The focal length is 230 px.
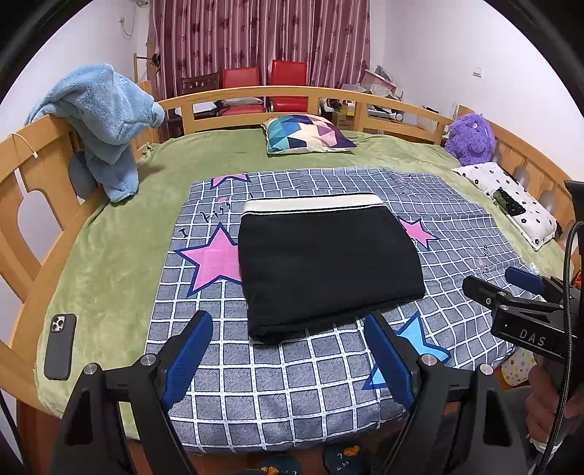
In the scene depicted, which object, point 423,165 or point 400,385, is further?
point 423,165

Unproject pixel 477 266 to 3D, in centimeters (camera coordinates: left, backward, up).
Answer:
(-47.3, -41.7, -3.1)

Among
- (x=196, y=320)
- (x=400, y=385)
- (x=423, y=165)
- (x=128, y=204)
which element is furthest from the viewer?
(x=423, y=165)

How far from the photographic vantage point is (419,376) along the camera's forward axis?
2.55 inches

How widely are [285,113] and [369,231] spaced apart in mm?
879

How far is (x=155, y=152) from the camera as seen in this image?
856mm

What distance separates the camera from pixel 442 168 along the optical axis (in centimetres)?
90.8

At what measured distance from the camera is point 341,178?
671mm

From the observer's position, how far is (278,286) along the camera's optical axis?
33.0 centimetres

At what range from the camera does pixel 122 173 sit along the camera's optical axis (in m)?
0.55

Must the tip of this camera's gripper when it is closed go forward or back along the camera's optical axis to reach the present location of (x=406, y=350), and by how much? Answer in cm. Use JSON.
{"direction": "back", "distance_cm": 5.3}

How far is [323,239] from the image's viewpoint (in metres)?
0.40

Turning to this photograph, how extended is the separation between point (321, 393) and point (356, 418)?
0.06m

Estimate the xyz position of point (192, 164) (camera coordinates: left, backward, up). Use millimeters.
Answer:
(361, -749, 339)

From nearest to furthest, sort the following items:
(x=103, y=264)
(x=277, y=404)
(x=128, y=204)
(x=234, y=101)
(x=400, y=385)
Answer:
(x=400, y=385) < (x=277, y=404) < (x=103, y=264) < (x=128, y=204) < (x=234, y=101)

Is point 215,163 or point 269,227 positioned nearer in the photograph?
point 269,227

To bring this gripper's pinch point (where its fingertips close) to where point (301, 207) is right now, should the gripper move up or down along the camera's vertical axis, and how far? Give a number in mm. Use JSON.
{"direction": "up", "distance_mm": 128}

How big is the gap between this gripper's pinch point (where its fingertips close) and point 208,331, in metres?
0.05

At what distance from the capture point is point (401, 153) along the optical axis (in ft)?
3.13

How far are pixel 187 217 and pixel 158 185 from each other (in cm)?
29.1

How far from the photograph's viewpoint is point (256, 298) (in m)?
0.32

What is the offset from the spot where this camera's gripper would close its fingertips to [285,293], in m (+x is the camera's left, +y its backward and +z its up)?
(0.003, -0.189, -0.022)

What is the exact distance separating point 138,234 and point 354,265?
495 mm

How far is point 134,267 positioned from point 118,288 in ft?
0.20

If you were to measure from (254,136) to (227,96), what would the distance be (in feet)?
0.88

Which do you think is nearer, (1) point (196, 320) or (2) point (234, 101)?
(1) point (196, 320)

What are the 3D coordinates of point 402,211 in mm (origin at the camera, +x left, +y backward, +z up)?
(-313, -557, 117)
